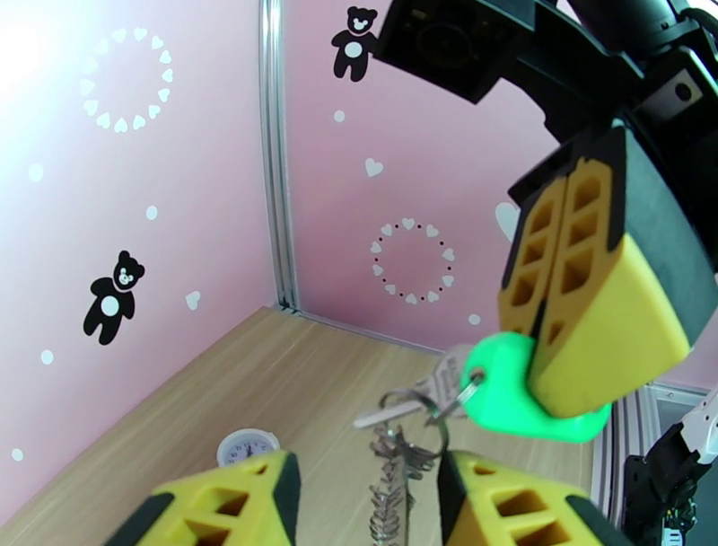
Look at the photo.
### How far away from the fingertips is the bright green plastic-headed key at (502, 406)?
3.9 cm

